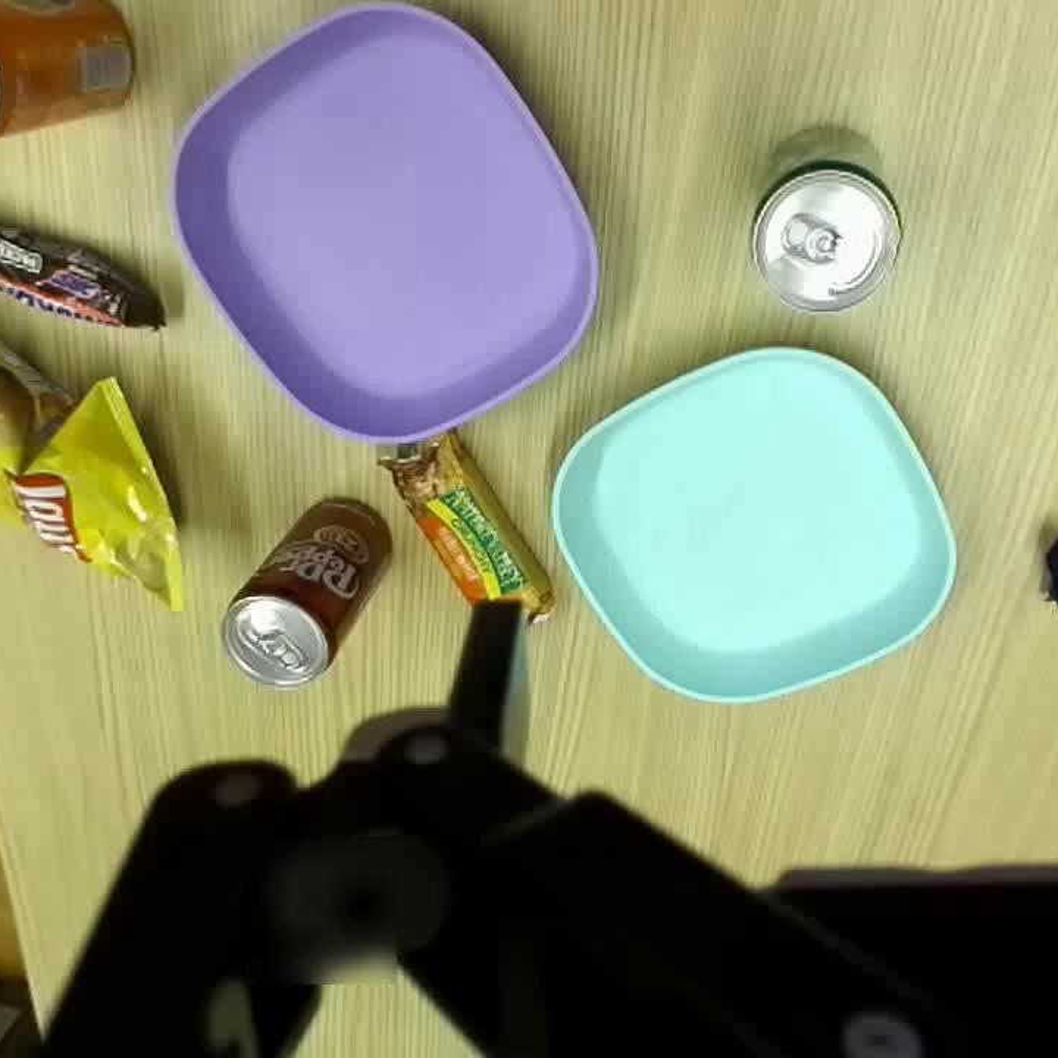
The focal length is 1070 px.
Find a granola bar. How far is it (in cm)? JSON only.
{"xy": [472, 525], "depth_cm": 56.9}
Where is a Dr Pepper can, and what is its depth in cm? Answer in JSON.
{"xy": [306, 595], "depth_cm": 52.4}
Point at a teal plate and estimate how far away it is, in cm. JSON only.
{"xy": [756, 525], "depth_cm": 57.3}
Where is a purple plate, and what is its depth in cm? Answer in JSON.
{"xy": [384, 221], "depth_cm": 52.2}
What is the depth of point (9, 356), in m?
0.560
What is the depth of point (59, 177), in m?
0.535
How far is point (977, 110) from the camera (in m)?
0.470
